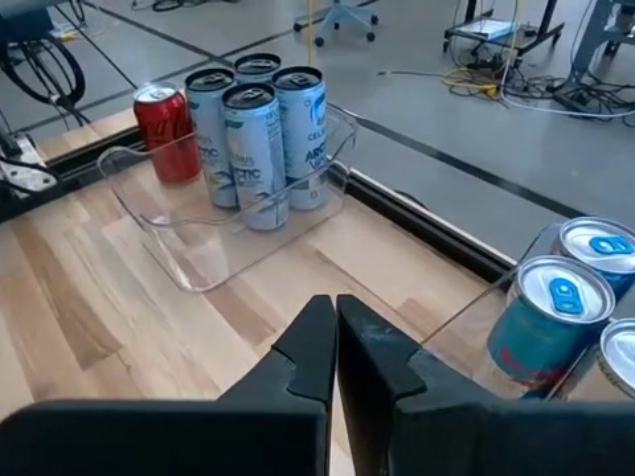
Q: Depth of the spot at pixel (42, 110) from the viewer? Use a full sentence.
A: The spot at pixel (42, 110) is at a depth of 262.6 centimetres.
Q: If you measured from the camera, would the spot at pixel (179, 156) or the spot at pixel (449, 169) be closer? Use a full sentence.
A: In the depth comparison of the spot at pixel (179, 156) and the spot at pixel (449, 169), the closer one is the spot at pixel (179, 156).
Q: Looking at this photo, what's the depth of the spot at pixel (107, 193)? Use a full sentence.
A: The distance between the lens and the spot at pixel (107, 193) is 57.7 centimetres.
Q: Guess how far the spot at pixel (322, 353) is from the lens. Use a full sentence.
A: Along the camera's viewing axis, the spot at pixel (322, 353) is 7.3 centimetres out.
